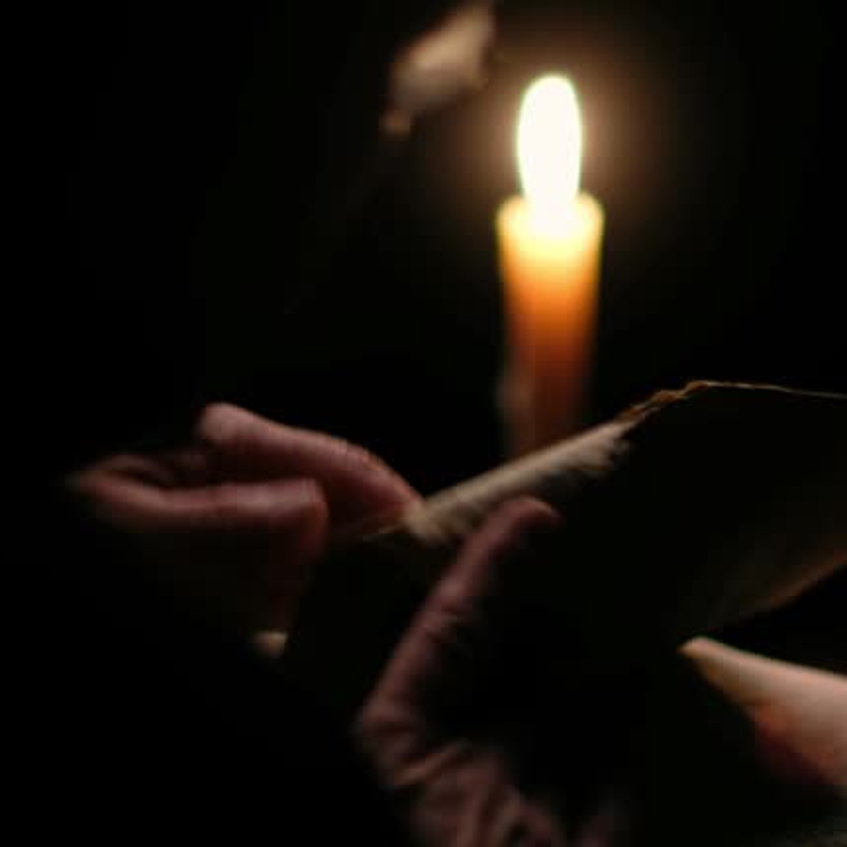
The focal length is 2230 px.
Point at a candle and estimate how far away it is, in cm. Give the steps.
Position in the image: (549, 273)
Endpoints: (542, 446), (553, 77)
Size in pixels = sqrt((553 - 542)^2 + (446 - 77)^2) = 369 px
Real size: about 8.2 cm
Depth = focal length * real size / size in pixels = 2230 * 8.2 / 369 = 49.6 cm
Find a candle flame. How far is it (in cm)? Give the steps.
Position in the image: (549, 148)
Endpoints: (549, 77), (549, 216)
Size in pixels = 216 - 77 = 139 px
Real size: about 3.1 cm
Depth = focal length * real size / size in pixels = 2230 * 3.1 / 139 = 49.7 cm
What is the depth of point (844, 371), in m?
0.645
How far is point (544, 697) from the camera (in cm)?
38.3
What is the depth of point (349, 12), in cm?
36.9
